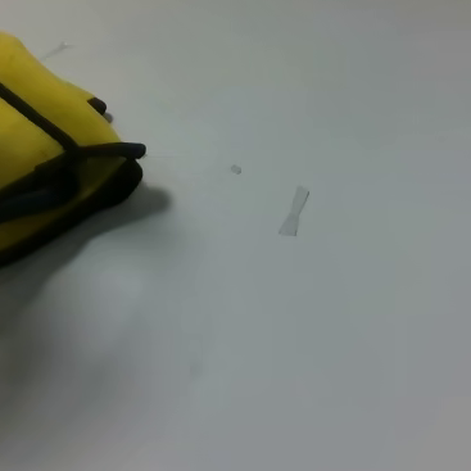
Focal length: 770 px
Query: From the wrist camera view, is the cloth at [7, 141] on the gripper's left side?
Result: Yes.
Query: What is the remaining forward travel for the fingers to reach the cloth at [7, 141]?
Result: 33.7 centimeters ahead.
